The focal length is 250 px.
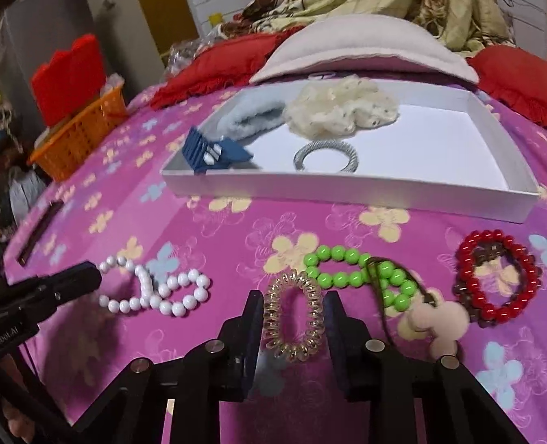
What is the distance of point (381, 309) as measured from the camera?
12.0cm

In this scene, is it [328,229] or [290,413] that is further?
[328,229]

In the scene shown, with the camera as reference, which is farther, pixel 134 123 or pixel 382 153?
pixel 134 123

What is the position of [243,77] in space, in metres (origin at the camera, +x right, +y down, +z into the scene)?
(-0.071, -0.321, 0.489)

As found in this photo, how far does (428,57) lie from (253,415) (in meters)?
0.503

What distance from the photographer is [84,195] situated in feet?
1.153

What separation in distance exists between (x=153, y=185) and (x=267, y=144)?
14.8 centimetres

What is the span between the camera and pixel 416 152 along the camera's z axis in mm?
205

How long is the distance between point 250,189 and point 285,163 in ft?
0.166

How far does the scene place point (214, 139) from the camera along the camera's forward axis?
300mm

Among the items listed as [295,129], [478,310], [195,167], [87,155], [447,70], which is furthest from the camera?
[87,155]

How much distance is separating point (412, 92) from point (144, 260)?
0.362 metres

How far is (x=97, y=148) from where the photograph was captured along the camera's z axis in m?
0.491

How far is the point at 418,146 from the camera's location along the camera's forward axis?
21.0 cm

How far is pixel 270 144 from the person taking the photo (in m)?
0.264

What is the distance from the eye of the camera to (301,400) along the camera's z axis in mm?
102

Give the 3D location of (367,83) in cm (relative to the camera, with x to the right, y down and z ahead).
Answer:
(10.6, -16.4, 24.5)

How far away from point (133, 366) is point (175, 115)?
1.665ft

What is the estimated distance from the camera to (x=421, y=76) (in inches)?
13.64

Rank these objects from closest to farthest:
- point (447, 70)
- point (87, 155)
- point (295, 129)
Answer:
point (295, 129)
point (447, 70)
point (87, 155)

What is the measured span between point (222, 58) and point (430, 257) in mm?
585

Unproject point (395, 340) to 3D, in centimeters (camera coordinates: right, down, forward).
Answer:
(6.4, 6.2, 11.0)

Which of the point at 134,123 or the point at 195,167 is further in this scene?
the point at 134,123
